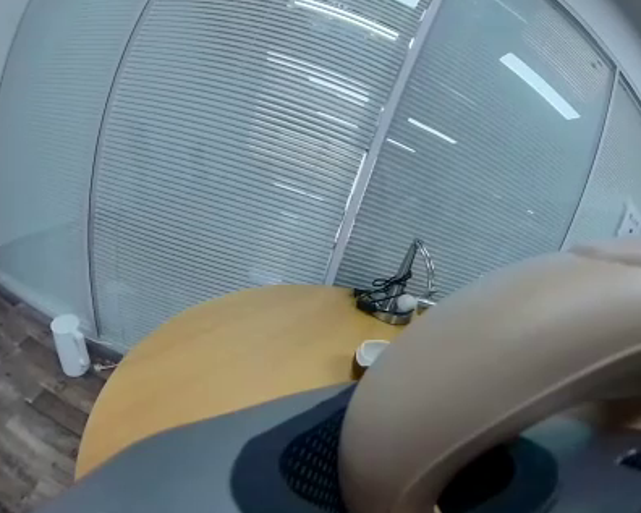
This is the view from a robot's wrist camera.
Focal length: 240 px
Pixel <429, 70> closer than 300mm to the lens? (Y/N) N
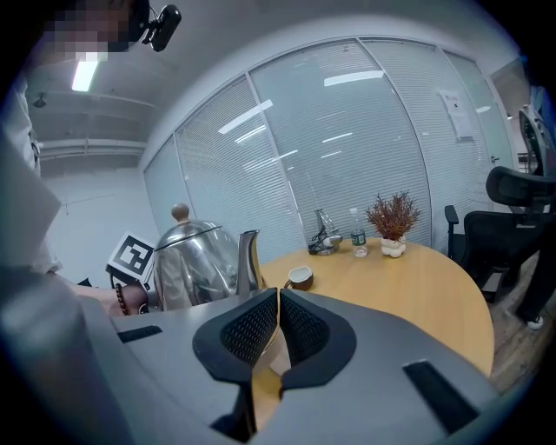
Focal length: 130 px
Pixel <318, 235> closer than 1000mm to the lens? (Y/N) Y
